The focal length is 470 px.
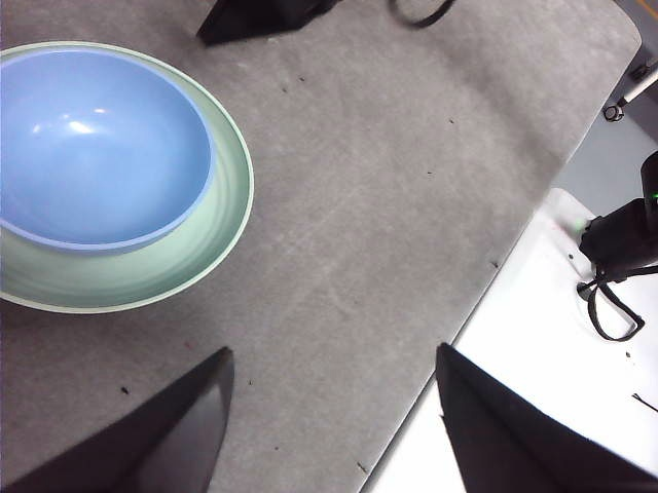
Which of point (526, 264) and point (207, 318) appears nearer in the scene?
point (207, 318)

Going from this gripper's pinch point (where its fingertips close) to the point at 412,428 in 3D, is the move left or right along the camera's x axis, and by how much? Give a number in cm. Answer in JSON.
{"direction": "right", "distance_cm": 5.3}

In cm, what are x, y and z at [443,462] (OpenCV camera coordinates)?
(7.6, 15.3, 33.3)

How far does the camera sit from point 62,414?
0.851 feet

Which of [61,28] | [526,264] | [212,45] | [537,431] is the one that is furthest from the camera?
[526,264]

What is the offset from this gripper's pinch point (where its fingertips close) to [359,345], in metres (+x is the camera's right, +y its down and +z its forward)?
(0.016, 0.044, 0.223)

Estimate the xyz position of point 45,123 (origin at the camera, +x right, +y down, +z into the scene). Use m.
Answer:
(-0.174, -0.074, 0.280)

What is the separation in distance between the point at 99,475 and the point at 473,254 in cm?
39.2

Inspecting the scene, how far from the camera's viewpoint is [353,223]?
1.273ft

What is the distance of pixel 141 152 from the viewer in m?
0.305

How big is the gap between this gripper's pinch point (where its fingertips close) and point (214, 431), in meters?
0.036

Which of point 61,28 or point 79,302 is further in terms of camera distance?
point 61,28

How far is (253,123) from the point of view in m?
0.388

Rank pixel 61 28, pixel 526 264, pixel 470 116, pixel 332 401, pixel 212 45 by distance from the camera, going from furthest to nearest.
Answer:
pixel 470 116 → pixel 526 264 → pixel 212 45 → pixel 61 28 → pixel 332 401

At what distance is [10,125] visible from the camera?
0.868ft

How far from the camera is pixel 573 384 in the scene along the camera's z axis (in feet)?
1.335

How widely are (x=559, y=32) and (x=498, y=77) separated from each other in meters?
0.189

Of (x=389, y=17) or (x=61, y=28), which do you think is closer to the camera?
(x=61, y=28)

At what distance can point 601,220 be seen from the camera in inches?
18.49

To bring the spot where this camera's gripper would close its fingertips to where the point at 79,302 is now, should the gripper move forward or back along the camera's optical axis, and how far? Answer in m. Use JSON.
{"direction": "forward", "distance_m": 0.119}

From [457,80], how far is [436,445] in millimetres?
382

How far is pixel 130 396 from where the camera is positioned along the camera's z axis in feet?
0.905

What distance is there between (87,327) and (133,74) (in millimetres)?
157

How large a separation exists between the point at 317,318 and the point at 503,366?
0.540 ft

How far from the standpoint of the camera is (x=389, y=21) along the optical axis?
1.697 ft

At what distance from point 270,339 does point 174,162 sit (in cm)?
13.4

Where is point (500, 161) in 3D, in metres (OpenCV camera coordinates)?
(0.173, -0.090, 0.494)
